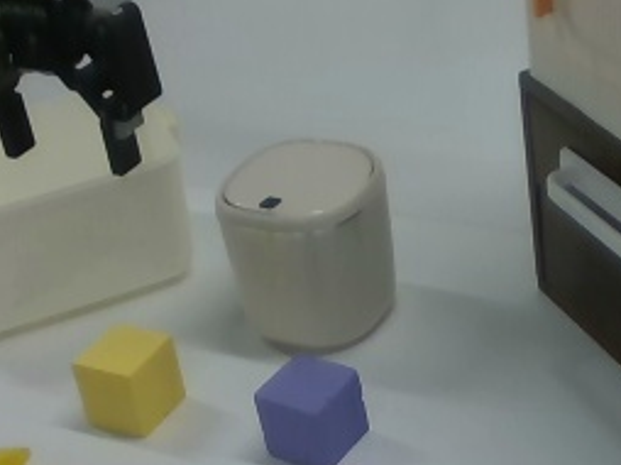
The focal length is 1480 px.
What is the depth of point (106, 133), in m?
0.87
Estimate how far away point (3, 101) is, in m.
0.91
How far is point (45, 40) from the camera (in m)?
0.85
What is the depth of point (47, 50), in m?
0.85
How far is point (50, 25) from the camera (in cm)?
84.7
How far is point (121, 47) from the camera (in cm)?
83.3
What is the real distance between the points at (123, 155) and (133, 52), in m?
0.07
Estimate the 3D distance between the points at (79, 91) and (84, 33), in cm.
3.4
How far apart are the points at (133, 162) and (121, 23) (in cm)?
9.0
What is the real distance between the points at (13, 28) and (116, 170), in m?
0.10
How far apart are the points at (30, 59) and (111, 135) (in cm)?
6.5
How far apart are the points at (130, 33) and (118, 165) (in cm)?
8.4
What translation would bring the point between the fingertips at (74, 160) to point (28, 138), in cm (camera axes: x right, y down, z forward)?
-3.3, -1.6, 2.0
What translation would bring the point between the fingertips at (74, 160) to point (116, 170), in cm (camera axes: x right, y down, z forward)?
3.1, 0.9, -3.1
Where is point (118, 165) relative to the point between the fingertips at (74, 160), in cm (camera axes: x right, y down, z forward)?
3.3, 0.6, -3.4
